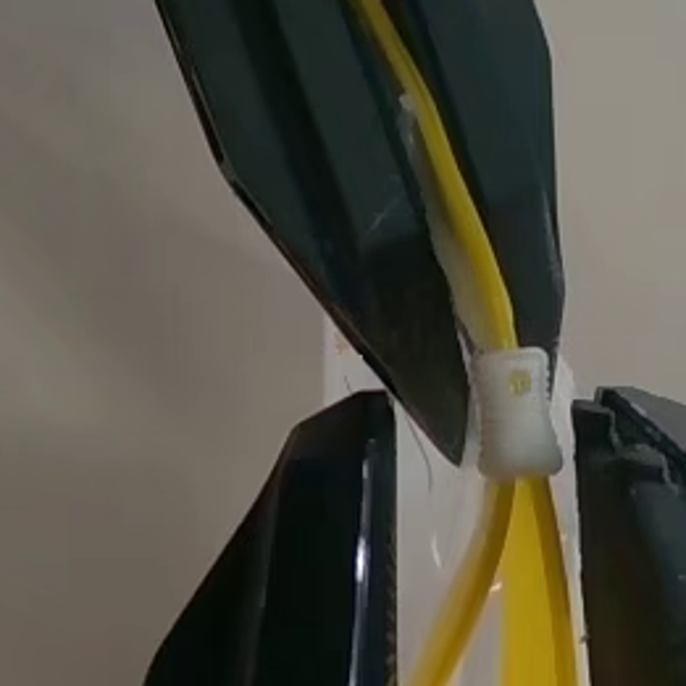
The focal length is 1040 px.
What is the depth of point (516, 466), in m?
0.094
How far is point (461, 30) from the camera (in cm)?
10.4
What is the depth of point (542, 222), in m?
0.106
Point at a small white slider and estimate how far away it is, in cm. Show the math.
Pixel: (511, 413)
Edge pixels: (505, 349), (522, 477)
Apparent size = sqrt((522 - 505)**2 + (477 - 349)**2) = 129 px
Physical size ~ 1.2 cm
Depth = focal length * physical size / apparent size = 1040 * 1.2 / 129 = 9.7 cm
